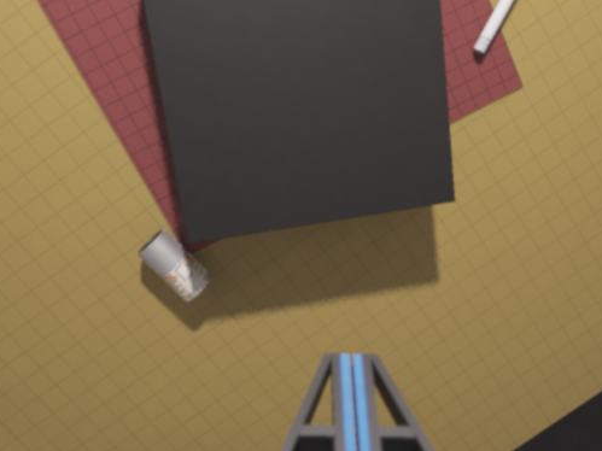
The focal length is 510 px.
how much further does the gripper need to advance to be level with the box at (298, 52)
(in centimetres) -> 21.7 centimeters
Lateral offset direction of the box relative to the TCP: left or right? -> Left
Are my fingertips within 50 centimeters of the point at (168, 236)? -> Yes
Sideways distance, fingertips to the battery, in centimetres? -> 10.3 centimeters to the left
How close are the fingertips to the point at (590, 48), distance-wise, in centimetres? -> 36.1 centimeters
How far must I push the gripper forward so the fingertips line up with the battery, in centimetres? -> 18.0 centimeters
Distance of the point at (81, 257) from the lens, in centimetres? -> 37.8 centimeters
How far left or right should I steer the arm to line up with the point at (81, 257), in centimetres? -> 17.8 centimeters to the left
